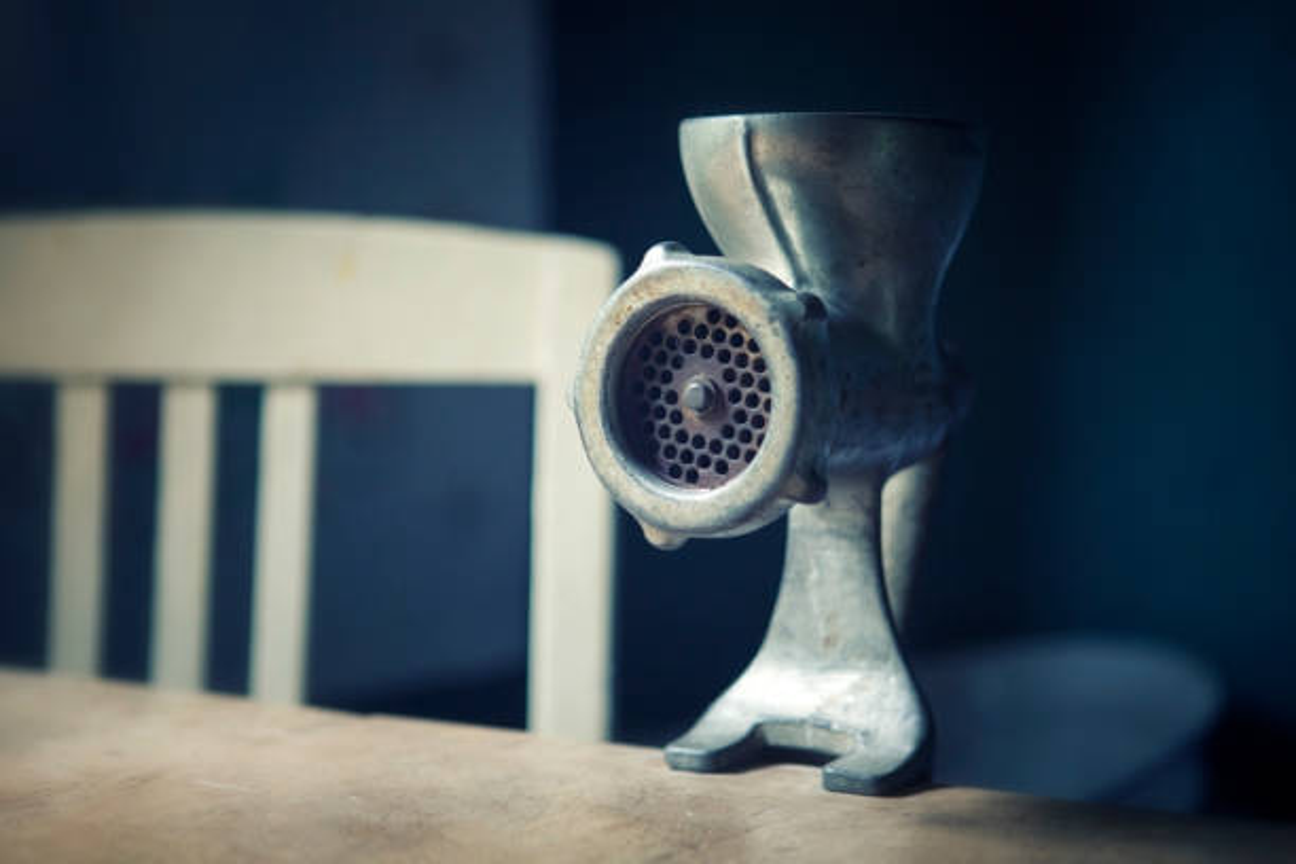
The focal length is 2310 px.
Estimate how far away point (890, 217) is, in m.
0.69
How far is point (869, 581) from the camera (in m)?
0.71
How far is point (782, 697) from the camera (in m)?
0.71
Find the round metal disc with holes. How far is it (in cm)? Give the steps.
Pixel: (693, 397)
Opposite edges: (693, 303), (695, 488)
Apparent size = √((695 − 693)² + (488 − 303)²) = 185 px
Physical size ≈ 5.3 cm
Distance = focal length × physical size / apparent size = 2310 × 5.3 / 185 = 66.2 cm
